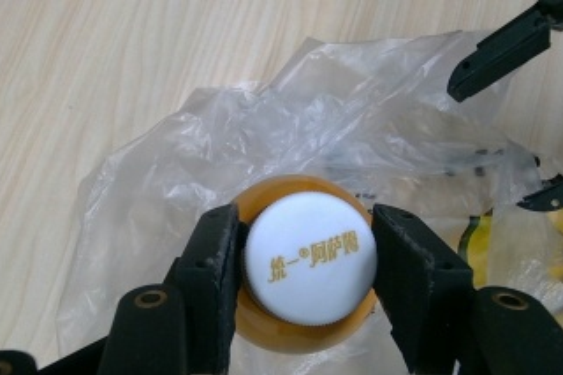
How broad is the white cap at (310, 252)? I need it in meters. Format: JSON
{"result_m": 0.032}
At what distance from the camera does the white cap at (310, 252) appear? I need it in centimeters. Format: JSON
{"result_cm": 9.1}
